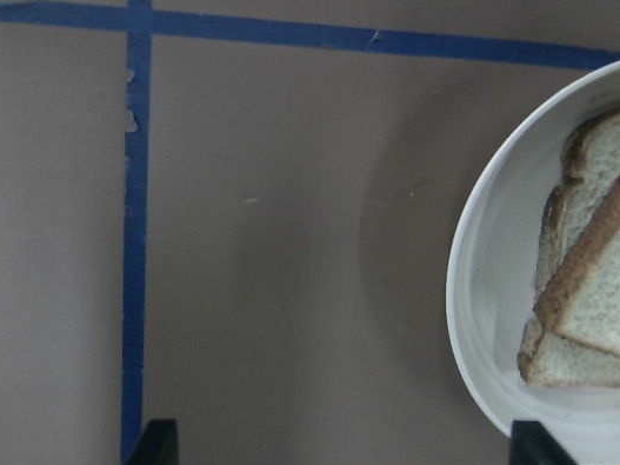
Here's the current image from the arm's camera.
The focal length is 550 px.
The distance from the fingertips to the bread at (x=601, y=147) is 178mm.
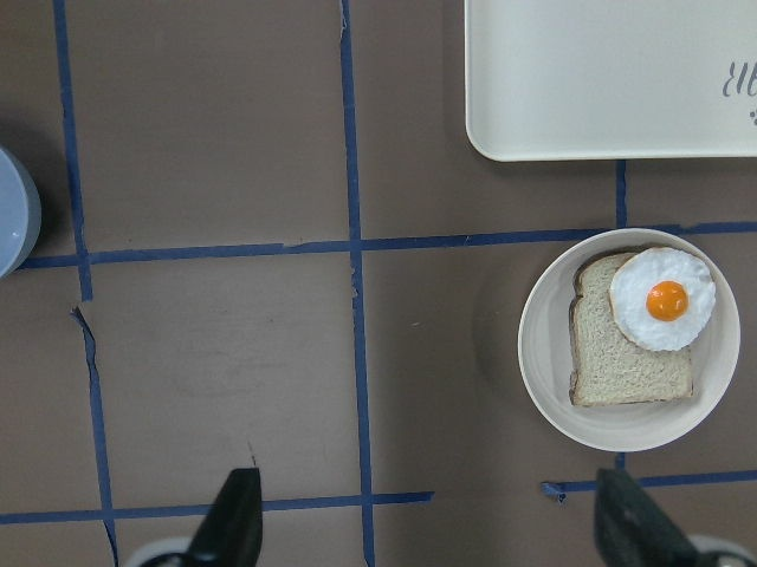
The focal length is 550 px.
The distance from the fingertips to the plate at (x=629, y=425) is 410mm.
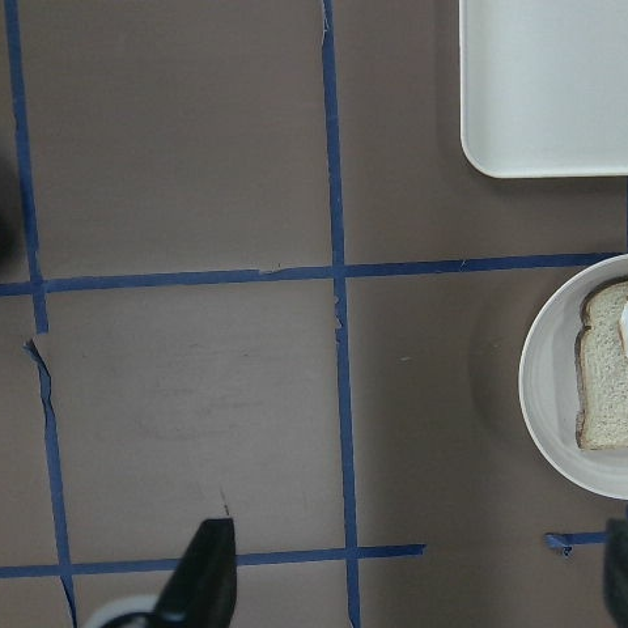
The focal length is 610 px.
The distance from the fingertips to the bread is 381mm.
